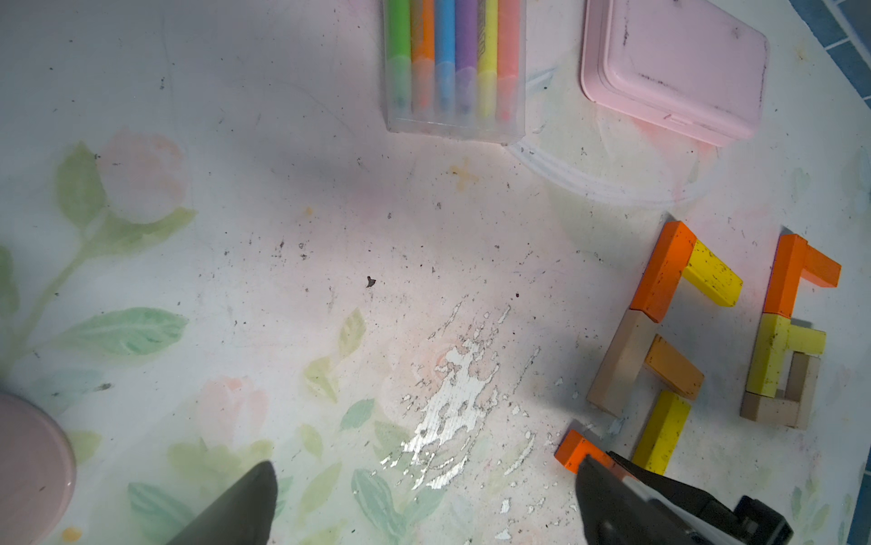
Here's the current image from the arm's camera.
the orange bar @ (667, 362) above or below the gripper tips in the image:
Above.
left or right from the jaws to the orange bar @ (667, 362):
Right.
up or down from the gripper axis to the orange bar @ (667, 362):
Down.
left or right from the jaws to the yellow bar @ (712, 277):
Right.
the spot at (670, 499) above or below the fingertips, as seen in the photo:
Below.
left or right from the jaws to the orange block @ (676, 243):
Right.
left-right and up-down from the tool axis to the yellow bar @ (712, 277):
11.2 inches right; 1.5 inches down.
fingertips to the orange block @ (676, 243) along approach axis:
8.2 inches.
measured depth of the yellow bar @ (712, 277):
11.9 inches.
